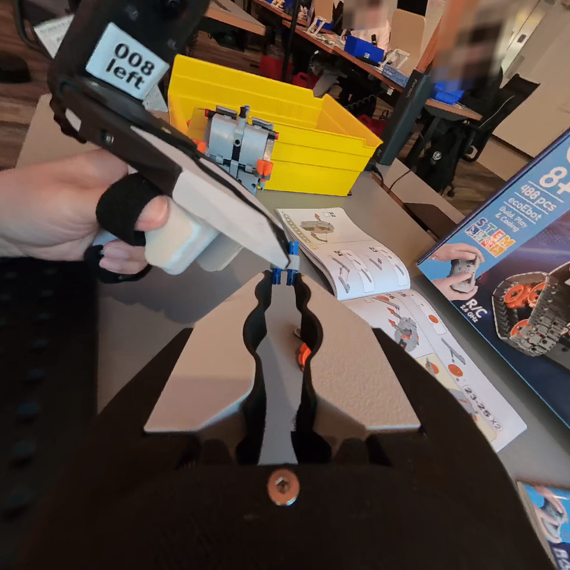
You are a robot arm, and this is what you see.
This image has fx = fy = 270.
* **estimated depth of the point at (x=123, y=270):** 7.7 inches
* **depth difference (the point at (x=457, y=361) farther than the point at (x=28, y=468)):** 6.3 inches
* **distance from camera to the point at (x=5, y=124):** 62.7 inches
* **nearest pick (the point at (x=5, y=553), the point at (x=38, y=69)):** The point at (x=5, y=553)
